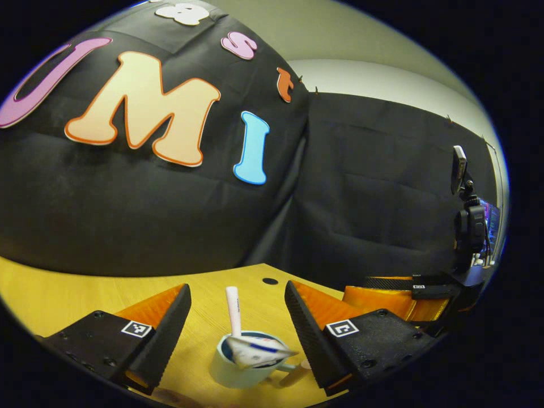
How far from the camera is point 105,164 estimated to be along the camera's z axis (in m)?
0.244

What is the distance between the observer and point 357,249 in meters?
0.768

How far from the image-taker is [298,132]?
2.977 ft

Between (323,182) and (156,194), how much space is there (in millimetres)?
755

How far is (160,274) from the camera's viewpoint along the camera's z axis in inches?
15.38

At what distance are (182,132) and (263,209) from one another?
44.8cm

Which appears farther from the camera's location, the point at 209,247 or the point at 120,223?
the point at 209,247

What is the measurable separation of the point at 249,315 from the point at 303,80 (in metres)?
1.523

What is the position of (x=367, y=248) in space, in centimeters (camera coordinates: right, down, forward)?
(45.7, 22.6, 74.5)

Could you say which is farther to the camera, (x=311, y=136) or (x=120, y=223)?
(x=311, y=136)

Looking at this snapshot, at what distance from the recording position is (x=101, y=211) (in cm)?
25.0

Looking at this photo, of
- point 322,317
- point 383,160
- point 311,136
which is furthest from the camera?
point 311,136

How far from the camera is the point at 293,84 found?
833 mm

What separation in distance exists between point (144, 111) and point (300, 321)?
48.2cm

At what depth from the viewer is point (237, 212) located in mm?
597

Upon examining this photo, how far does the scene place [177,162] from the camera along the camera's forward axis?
1.279ft

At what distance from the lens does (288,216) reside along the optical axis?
950 mm

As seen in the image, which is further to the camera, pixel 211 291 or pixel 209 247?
pixel 209 247

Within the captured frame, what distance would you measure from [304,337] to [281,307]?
1.249ft

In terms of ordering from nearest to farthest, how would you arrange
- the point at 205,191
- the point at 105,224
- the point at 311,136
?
the point at 105,224, the point at 205,191, the point at 311,136

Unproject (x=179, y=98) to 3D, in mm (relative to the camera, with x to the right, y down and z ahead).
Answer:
(-222, -317, 349)

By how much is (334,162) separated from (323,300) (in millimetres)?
876

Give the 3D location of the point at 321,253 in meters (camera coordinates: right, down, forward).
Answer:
(0.249, 0.272, 0.845)
